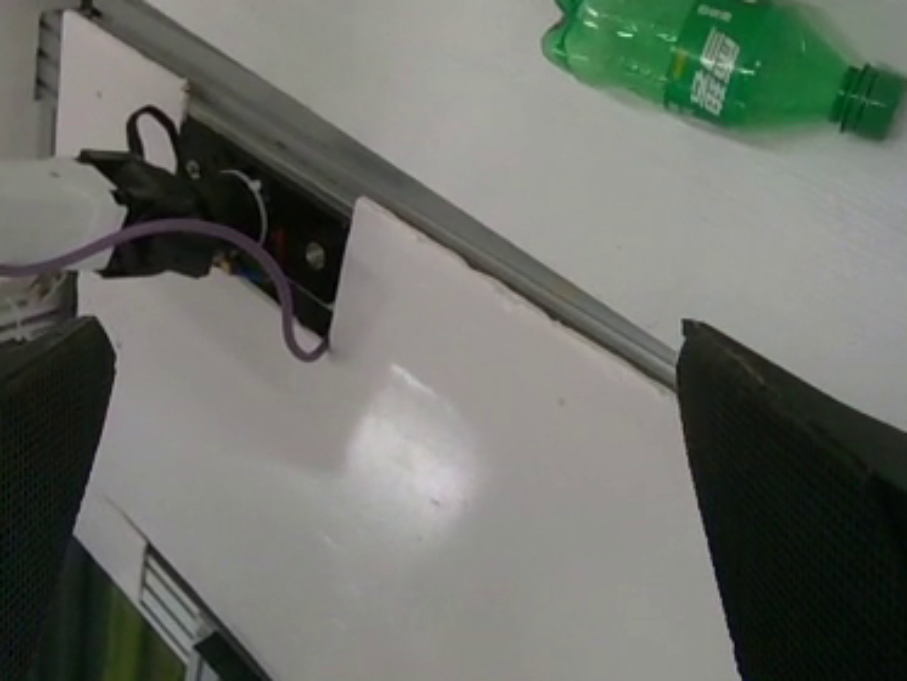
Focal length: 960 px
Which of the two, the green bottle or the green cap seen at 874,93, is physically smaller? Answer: green cap
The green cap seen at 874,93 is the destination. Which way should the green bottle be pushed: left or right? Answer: right
